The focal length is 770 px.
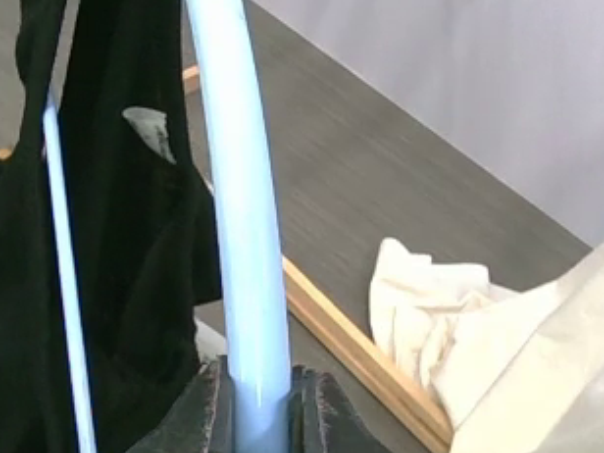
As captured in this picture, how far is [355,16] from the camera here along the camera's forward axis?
90.3cm

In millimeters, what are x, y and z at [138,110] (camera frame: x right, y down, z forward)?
(-53, -37, 251)

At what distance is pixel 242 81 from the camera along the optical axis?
0.139m

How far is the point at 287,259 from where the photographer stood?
689mm

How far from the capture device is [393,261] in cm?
72.6

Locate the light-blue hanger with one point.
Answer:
[230,114]

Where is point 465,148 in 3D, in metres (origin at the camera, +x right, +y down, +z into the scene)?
(0.189, -0.090, 0.900)

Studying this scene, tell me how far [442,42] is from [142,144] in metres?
0.646

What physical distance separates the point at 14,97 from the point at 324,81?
1.141 feet

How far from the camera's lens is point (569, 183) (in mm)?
839

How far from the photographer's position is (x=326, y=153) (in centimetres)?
84.6

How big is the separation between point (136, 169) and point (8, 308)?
0.084 m

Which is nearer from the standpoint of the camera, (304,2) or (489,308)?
(489,308)

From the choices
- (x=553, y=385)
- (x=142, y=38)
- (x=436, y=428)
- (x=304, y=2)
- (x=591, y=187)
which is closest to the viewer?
(x=142, y=38)

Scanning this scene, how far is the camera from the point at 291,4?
0.954 metres

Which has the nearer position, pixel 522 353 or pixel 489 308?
pixel 522 353

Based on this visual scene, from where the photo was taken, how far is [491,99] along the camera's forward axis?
84.7cm

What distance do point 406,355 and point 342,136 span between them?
0.290 m
